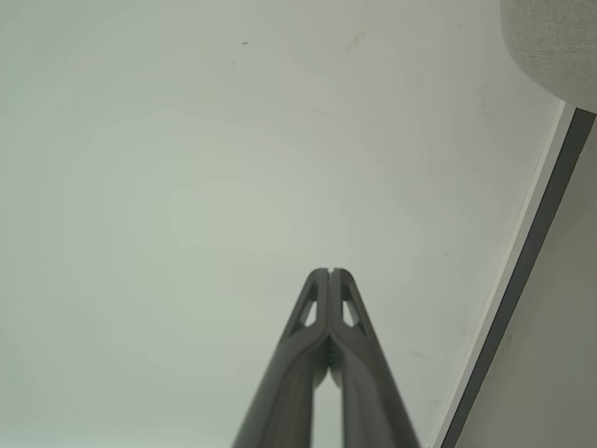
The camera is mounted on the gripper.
[INFO] the point at <89, 0> camera distance (centimetres): 54.3
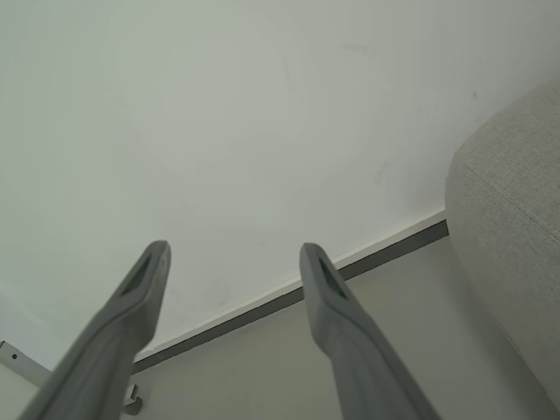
[INFO] the point at <116, 206> camera distance (centimetres): 69.0
